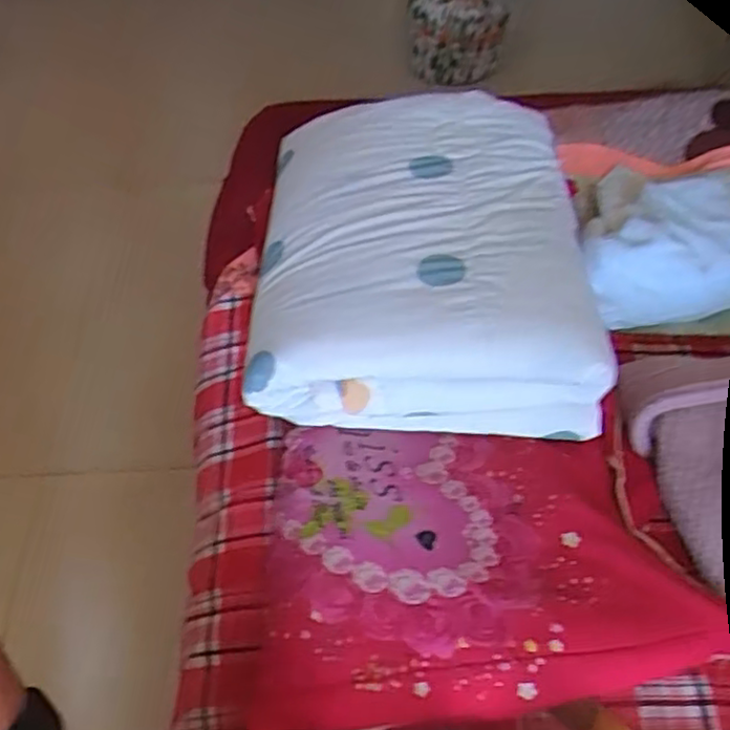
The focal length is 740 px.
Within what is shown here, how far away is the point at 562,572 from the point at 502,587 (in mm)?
54

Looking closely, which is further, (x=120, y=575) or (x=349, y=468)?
(x=120, y=575)

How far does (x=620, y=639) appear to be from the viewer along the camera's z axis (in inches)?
23.27

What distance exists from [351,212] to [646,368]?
14.33 inches

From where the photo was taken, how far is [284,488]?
2.264 ft

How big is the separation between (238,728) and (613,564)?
13.40 inches

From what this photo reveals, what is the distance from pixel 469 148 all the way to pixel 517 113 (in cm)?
9.1

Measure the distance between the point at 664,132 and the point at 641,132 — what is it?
0.033 m

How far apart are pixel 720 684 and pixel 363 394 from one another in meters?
0.393

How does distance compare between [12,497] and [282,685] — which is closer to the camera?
[282,685]

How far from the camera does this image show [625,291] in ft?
2.783

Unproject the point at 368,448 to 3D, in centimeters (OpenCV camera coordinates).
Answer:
(0.3, 7.8, 69.5)

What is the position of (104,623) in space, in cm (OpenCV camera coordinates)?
(-49.8, 49.4, 141.2)

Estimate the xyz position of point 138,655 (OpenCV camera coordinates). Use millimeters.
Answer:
(-429, 550, 1401)

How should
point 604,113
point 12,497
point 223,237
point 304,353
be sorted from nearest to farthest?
point 304,353
point 223,237
point 604,113
point 12,497

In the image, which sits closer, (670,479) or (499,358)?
(499,358)

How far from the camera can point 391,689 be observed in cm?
57.2

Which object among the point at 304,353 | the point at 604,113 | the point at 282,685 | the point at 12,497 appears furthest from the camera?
the point at 12,497

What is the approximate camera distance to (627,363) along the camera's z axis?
0.823 m

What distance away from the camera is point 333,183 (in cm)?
78.2

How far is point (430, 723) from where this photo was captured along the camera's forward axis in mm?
588

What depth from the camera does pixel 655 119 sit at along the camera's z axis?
112.5 cm

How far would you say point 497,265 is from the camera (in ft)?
2.284
